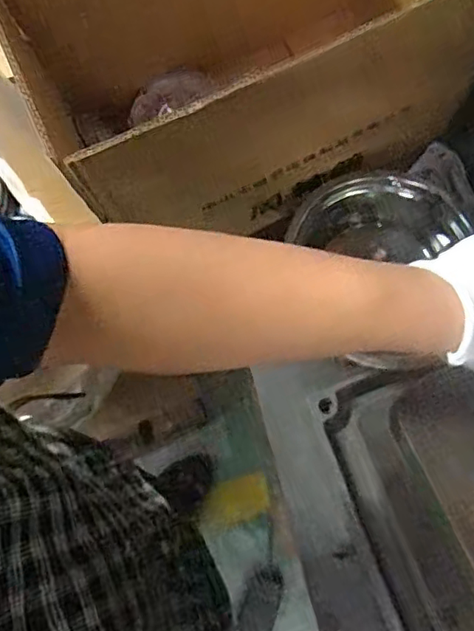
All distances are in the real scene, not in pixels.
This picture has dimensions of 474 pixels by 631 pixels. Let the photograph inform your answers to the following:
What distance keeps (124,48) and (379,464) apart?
58.1 cm

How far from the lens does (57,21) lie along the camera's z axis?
0.638 m

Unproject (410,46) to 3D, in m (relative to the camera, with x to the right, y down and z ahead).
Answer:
(0.157, -0.242, 0.496)

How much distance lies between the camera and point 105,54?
0.719 metres

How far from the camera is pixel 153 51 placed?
2.446 feet

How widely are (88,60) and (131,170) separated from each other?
0.322 meters

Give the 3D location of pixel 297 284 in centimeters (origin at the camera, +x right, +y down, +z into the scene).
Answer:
(3.3, -1.7, 31.7)

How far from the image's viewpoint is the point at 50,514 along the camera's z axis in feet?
1.094

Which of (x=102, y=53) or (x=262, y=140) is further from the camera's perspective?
(x=102, y=53)

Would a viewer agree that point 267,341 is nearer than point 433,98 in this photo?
Yes

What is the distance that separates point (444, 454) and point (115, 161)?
31.6cm

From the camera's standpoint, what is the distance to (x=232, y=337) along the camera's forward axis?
0.338 metres

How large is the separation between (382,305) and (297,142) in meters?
0.319

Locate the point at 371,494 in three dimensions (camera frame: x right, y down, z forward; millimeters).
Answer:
(138, 179, 625)

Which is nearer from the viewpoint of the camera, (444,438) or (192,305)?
(192,305)

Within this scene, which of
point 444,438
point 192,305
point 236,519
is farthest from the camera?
point 236,519

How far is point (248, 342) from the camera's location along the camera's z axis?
0.340 m

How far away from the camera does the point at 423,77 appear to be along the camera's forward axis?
56.5 cm

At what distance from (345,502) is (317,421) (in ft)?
0.286

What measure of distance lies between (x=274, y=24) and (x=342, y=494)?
610 mm

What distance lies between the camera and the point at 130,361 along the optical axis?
34.9 centimetres

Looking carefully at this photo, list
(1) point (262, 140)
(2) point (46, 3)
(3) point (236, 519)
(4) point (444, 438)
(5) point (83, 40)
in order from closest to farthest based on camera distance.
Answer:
1. (4) point (444, 438)
2. (1) point (262, 140)
3. (2) point (46, 3)
4. (5) point (83, 40)
5. (3) point (236, 519)

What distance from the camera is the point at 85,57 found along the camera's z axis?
707 mm
